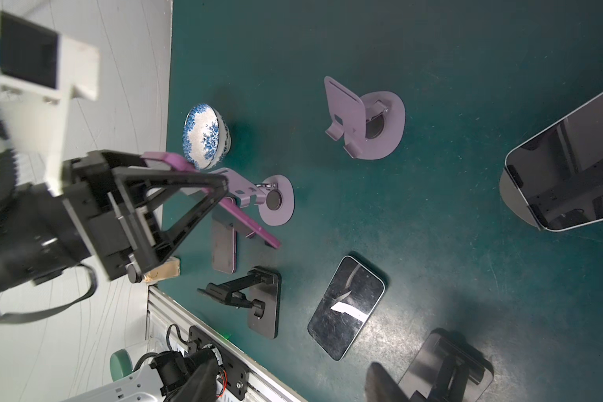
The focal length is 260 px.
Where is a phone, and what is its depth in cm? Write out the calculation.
Location: (354, 292)
Edges: (323, 295), (365, 322)
Size in pixels = sqrt((365 - 323)^2 + (322 - 295)^2) = 50 px
True size: about 7.0 cm
Distance from the camera = focal length * true size / size in pixels = 260 * 7.0 / 50 = 36.4 cm
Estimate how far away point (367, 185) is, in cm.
37.5
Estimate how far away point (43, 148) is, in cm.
16.6
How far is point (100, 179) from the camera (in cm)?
18.0
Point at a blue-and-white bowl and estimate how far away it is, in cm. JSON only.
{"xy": [204, 130], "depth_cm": 51.2}
